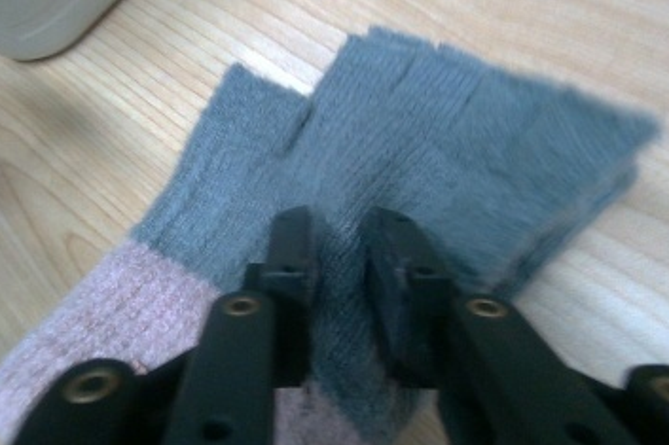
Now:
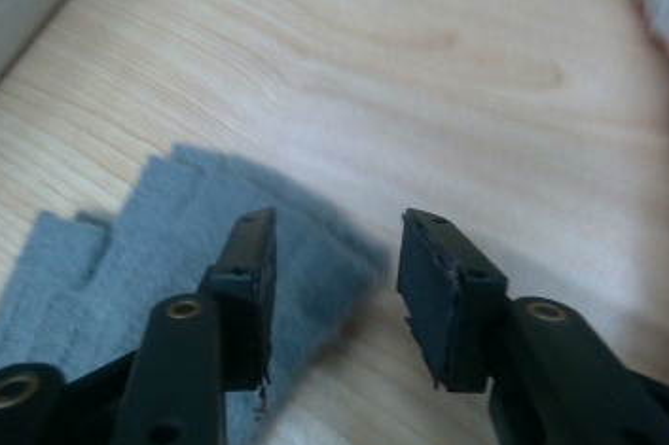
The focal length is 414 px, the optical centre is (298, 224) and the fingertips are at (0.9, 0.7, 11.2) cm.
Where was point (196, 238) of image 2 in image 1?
[411, 116]
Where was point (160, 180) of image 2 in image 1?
[363, 56]
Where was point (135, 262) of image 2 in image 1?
[343, 130]
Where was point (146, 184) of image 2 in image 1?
[346, 60]
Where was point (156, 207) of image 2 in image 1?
[361, 82]
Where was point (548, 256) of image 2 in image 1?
out of view
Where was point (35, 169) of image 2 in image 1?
[205, 43]
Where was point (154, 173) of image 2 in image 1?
[356, 49]
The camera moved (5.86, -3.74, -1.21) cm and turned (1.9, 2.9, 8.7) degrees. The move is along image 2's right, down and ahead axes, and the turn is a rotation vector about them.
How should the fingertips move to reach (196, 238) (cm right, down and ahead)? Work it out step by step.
Match in image 1: (411, 116)
Lens distortion: small
Corrected for the turn = (411, 116) rotated by (-1.9, -2.9, -8.7) degrees = (372, 118)
Parallax in x = 372 − 196 = 176 px
Pixels from centre = 372 − 298 = 74 px
Depth = (focal length × move right − pixels from centre × move ahead) ÷ parallax = (414 × 5.86 − 74 × (-1.21)) ÷ 176 = (2426.04 − (-89.54)) ÷ 176 = 2515.58 ÷ 176 = 14.3 cm
Right of the camera = (x − centre x) × depth ÷ focal length = (196 − 298) × 14.3 ÷ 414 = -3.5 cm
Down from the camera = (y − centre y) × depth ÷ focal length = (238 − 224) × 14.3 ÷ 414 = 0.5 cm
From the fingertips = (right, down, depth) − fingertips = (-3.5, 0.5, 14.3) − (0.9, 0.7, 11.2) = (-4.4, -0.2, 3.1) cm
Is that point where the fingertips would close? no
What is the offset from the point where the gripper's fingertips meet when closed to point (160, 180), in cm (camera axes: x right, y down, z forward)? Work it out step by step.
Match in image 1: (363, 56)
Lens distortion: small
Corrected for the turn = (363, 56) rotated by (-1.9, -2.9, -8.7) degrees = (316, 66)
Parallax in x = 316 − 160 = 156 px
Pixels from centre = 316 − 298 = 18 px
Depth = (focal length × move right − pixels from centre × move ahead) ÷ parallax = (414 × 5.86 − 18 × (-1.21)) ÷ 156 = (2426.04 − (-21.78)) ÷ 156 = 2447.82 ÷ 156 = 15.7 cm
Right of the camera = (x − centre x) × depth ÷ focal length = (160 − 298) × 15.7 ÷ 414 = -5.2 cm
Down from the camera = (y − centre y) × depth ÷ focal length = (180 − 224) × 15.7 ÷ 414 = -1.7 cm
From the fingertips = (right, down, depth) − fingertips = (-5.2, -1.7, 15.7) − (0.9, 0.7, 11.2) = (-6.1, -2.4, 4.5) cm
Is that point where the fingertips would close? no
